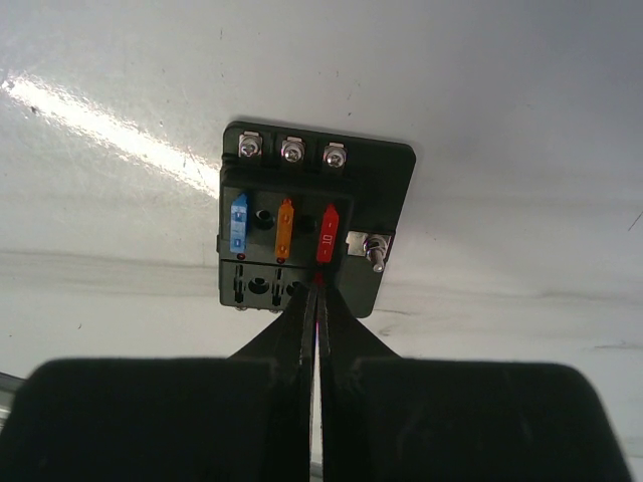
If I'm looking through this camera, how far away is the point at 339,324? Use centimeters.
The distance from the camera to the point at 339,324 is 9.9 centimeters.
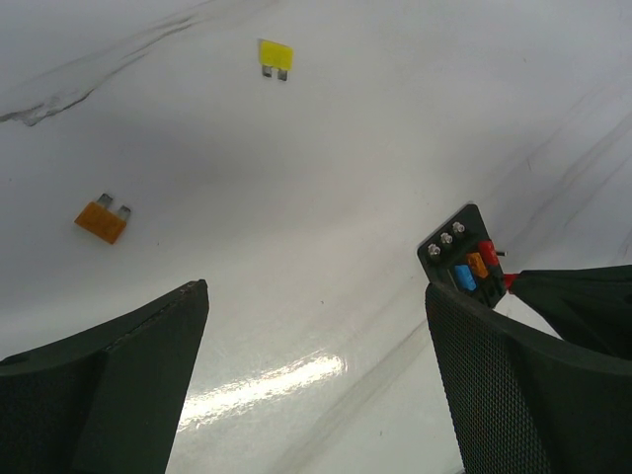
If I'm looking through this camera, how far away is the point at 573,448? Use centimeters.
The distance from the camera to the point at 573,448 is 6.1 centimeters.
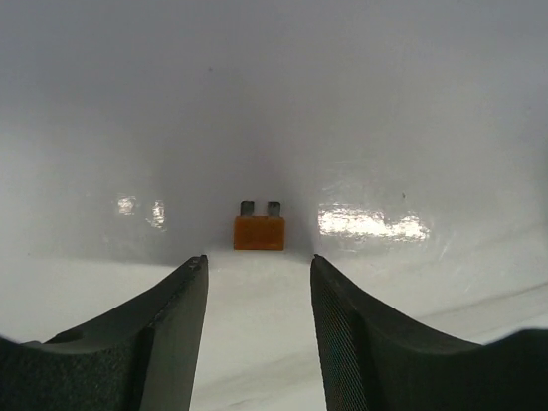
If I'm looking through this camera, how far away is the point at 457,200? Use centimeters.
The distance from the camera to the point at 457,200 is 14.9 centimeters.
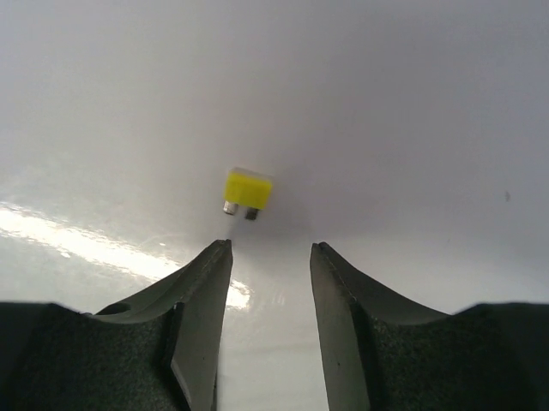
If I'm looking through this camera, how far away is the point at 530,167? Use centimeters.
The distance from the camera to the point at 530,167 is 15.7 centimeters.
